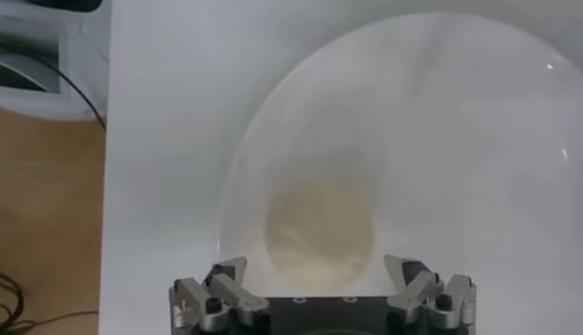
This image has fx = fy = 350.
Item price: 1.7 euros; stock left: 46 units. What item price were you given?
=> 1.7 euros
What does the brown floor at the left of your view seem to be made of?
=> It looks like wood or a wood-effect material.
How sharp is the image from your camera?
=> Soft and slightly blurry
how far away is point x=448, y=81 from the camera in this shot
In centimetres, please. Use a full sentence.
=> In this image, the depth of point x=448, y=81 is roughly 25.5 cm.
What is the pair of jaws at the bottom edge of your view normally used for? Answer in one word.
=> Gripping
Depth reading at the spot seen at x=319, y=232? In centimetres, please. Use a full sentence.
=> Measured from the camera, the spot seen at x=319, y=232 is 26.1 cm away.
